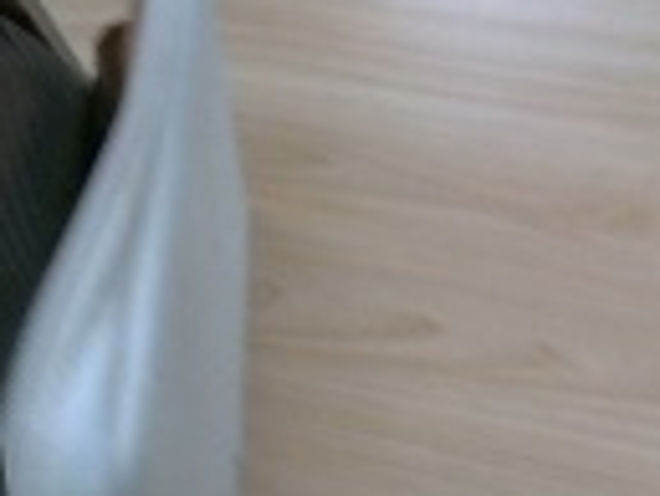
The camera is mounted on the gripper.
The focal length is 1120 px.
1. Quick one: the spot at (69, 442) nearer the lens than the spot at (534, 278)? True or false?
True.
2. Depth to the spot at (63, 79), please.
31.9 centimetres.
3. Is it the case that the spot at (289, 237) lies farther from the camera than the spot at (166, 135)? True or false?
True.
4. Check whether the distance from the camera to the spot at (43, 79) is below 20 centimetres. True or false?
False.
5. distance camera the spot at (145, 442)
16.2 centimetres.
6. I'd like to know the distance between the spot at (63, 79) and the spot at (534, 278).
13.9 centimetres.
